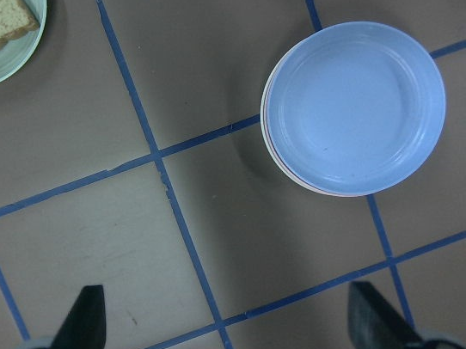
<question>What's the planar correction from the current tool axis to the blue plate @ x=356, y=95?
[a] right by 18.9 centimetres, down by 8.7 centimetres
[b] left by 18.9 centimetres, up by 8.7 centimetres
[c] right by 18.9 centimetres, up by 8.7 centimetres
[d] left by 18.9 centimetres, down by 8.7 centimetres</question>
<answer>[c]</answer>
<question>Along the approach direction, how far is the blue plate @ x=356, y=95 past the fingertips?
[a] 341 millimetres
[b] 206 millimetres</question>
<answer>[a]</answer>
